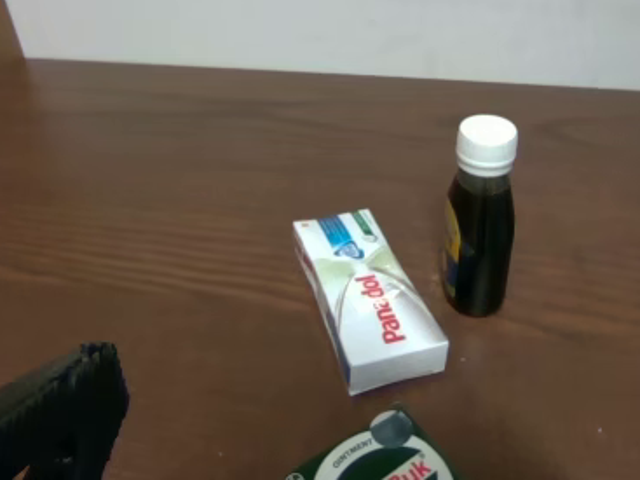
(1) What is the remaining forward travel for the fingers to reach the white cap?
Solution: It's 18.5 centimetres.
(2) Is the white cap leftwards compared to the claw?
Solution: No.
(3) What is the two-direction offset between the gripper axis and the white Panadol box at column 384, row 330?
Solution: You'd move 0.3 centimetres to the right and 12.1 centimetres down.
